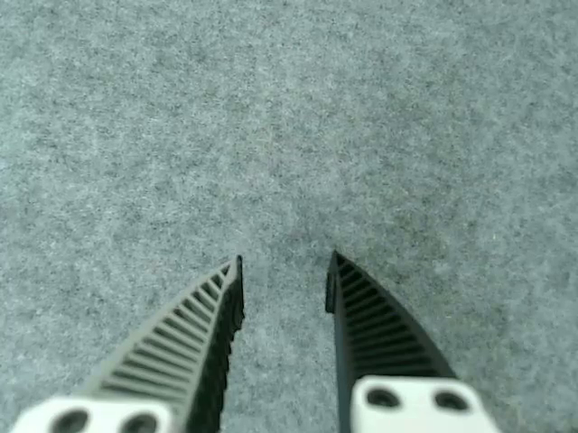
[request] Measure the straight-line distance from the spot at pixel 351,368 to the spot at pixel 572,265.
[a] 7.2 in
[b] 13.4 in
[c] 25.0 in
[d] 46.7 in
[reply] a
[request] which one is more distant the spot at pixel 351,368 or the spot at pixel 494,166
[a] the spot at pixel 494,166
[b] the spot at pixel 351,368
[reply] a
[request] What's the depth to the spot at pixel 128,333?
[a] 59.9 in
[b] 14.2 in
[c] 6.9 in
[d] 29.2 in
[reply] c
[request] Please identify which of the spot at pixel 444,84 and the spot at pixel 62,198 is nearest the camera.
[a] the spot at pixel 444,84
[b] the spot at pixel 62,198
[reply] b
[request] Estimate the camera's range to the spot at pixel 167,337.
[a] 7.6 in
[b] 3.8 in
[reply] b
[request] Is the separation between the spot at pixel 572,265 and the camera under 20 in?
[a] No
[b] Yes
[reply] b
